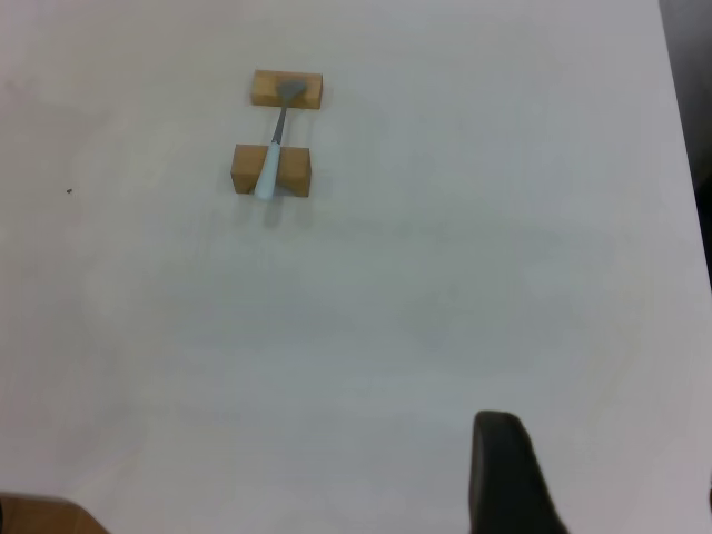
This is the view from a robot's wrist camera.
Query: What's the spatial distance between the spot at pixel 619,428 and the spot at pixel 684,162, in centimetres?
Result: Approximately 25.2 centimetres.
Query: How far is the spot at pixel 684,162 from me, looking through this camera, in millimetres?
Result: Approximately 584 millimetres.
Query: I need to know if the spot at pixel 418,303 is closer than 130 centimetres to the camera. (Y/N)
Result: Y.
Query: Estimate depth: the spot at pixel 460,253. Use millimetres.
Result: Approximately 539 millimetres.
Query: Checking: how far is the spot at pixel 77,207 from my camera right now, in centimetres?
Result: Approximately 55.9 centimetres.
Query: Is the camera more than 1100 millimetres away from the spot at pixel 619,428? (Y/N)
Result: N.
